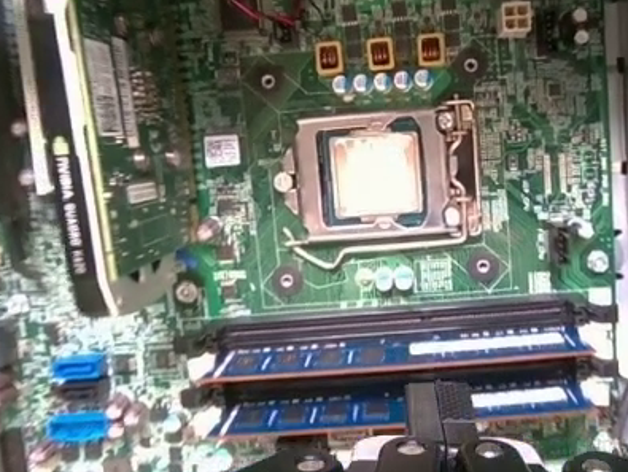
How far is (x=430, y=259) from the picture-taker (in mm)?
236

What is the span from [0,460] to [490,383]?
0.20m

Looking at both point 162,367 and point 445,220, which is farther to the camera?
point 162,367

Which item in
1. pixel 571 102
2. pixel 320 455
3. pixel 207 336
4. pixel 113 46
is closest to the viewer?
pixel 320 455

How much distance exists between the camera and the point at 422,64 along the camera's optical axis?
21.9 centimetres

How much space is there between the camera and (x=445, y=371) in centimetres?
21.4

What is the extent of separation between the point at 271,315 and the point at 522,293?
9.6 centimetres

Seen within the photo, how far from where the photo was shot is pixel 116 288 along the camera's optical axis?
0.18 metres

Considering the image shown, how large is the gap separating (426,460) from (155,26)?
16.6 cm

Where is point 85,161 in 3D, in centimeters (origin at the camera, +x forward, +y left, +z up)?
(17.2, 6.0, 2.0)

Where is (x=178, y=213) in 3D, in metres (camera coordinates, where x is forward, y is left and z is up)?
(0.222, 0.046, 0.008)

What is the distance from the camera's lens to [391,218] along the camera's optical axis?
0.23 meters

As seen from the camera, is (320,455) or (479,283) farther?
(479,283)

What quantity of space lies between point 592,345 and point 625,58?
0.353ft

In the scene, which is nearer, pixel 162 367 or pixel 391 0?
pixel 391 0

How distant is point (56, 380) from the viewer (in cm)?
25.7

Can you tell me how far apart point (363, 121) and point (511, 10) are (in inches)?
2.56

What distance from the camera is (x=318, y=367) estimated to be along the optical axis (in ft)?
0.71

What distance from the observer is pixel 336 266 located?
0.24 metres

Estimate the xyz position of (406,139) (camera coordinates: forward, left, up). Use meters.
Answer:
(0.226, -0.034, 0.035)

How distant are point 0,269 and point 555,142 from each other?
0.22 meters

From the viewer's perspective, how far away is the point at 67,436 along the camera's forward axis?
0.849 ft

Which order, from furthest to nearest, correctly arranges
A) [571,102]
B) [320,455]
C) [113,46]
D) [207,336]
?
[207,336] → [571,102] → [113,46] → [320,455]
